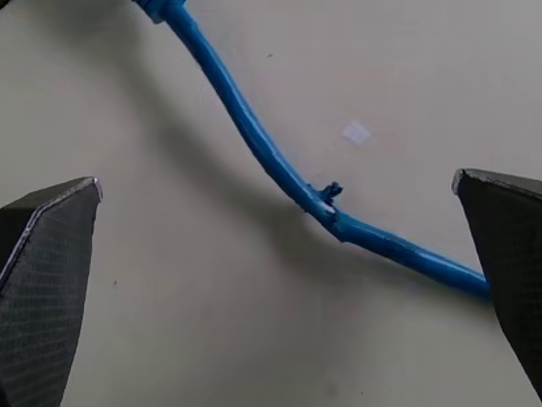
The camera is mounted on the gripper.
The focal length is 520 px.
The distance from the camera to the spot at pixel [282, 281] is 11.9 cm.
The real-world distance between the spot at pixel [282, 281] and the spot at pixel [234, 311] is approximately 1.3 cm.
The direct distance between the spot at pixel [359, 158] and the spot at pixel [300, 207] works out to 2.3 cm.
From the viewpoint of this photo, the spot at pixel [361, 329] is 11.6 cm away.
